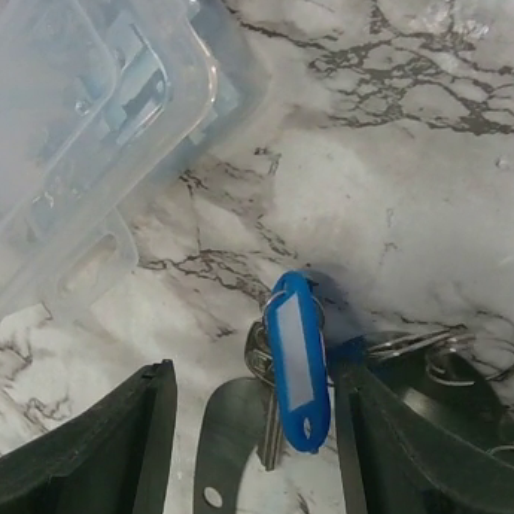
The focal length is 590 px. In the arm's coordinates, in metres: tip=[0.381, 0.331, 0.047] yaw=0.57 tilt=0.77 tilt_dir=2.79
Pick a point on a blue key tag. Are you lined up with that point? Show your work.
Blue key tag: at (295, 341)
Going straight down, the gripper lands at: (272, 365)
Error right in the image ≈ 0.006 m
Error up in the image ≈ 0.007 m
Image right, in the arm's axes = (cos(yaw), sin(yaw)) = (cos(0.57), sin(0.57)) = (0.842, 0.540)
Image up, in the arm's axes = (-sin(yaw), cos(yaw)) = (-0.540, 0.842)
Move = error right × image right + error up × image up = 0.006 × (0.842, 0.540) + 0.007 × (-0.540, 0.842) = (0.001, 0.009) m
Target = tip + move = (0.381, 0.331) + (0.001, 0.009) = (0.382, 0.340) m
Length of the move = √(0.001² + 0.009²) = 0.009 m
Lined up (within 0.02 m)? 0.009 < 0.02, so yes
